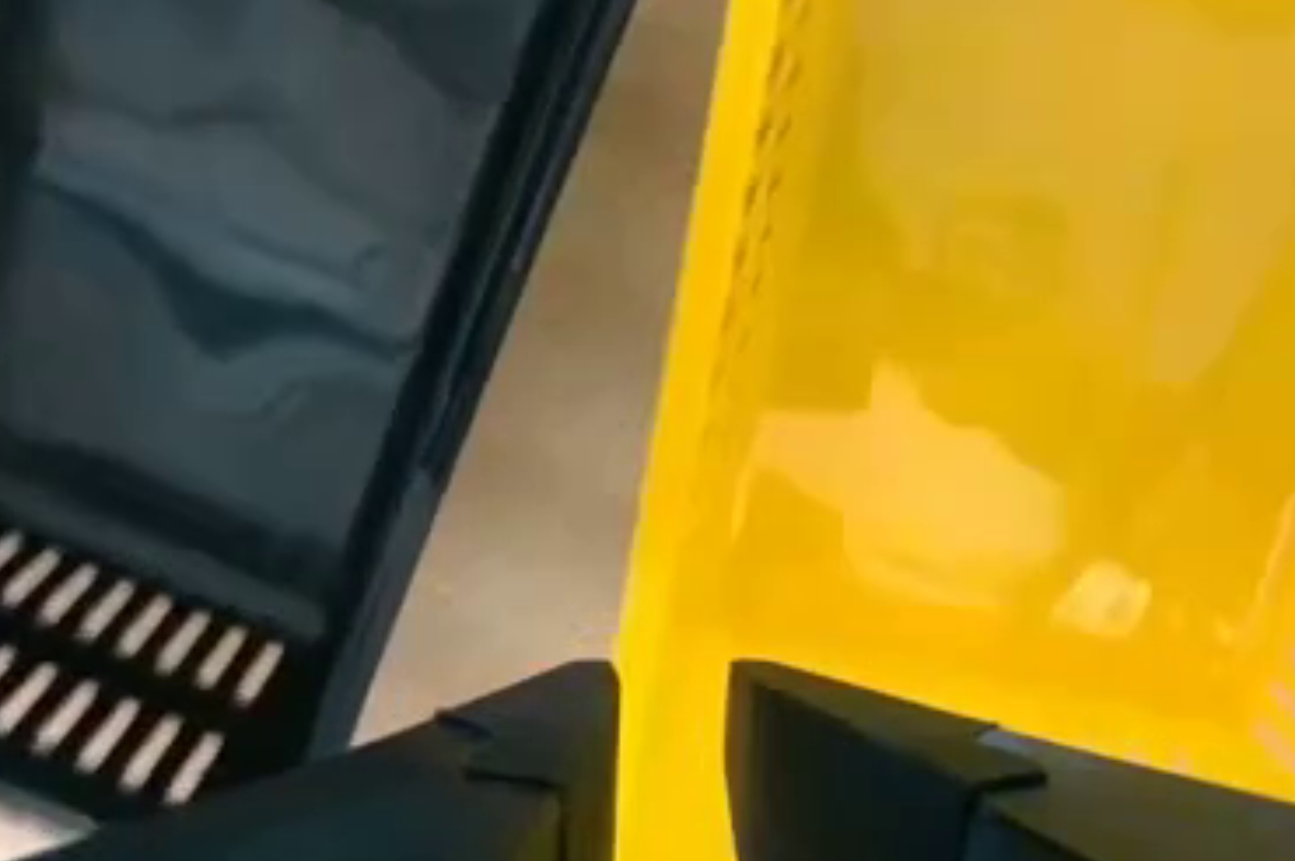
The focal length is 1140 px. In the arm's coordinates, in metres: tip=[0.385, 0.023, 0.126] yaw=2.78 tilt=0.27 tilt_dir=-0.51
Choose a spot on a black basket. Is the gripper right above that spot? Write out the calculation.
Black basket: pixel (54, 169)
Spot straight below the gripper: (778, 459)
Gap right in the picture ≈ -0.129 m
Gap up in the picture ≈ 0.049 m
Picture right, in the arm's axes = (cos(yaw), sin(yaw)) = (cos(2.78), sin(2.78)) = (-0.935, 0.354)
Picture up, in the arm's axes = (-sin(yaw), cos(yaw)) = (-0.354, -0.935)
Move = gap right * picture right + gap up * picture up = -0.129 * (-0.935, 0.354) + 0.049 * (-0.354, -0.935) = (0.103, -0.091) m
Target = tip + move = (0.385, 0.023) + (0.103, -0.091) = (0.488, -0.068) m
Distance to move = sqrt(0.103^2 + (-0.091)^2) = 0.137 m
Lined up (within 0.02 m)? 0.137 >= 0.02, so no
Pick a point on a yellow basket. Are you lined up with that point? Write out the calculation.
Yellow basket: pixel (1167, 460)
Spot straight below the gripper: (778, 459)
Gap right in the picture ≈ 0.064 m
Gap up in the picture ≈ 0.002 m
Picture right, in the arm's axes = (cos(yaw), sin(yaw)) = (cos(2.78), sin(2.78)) = (-0.935, 0.354)
Picture up, in the arm's axes = (-sin(yaw), cos(yaw)) = (-0.354, -0.935)
Move = gap right * picture right + gap up * picture up = 0.064 * (-0.935, 0.354) + 0.002 * (-0.354, -0.935) = (-0.061, 0.021) m
Target = tip + move = (0.385, 0.023) + (-0.061, 0.021) = (0.324, 0.044) m
Distance to move = sqrt((-0.061)^2 + 0.021^2) = 0.065 m
Lined up (within 0.02 m)? 0.065 >= 0.02, so no
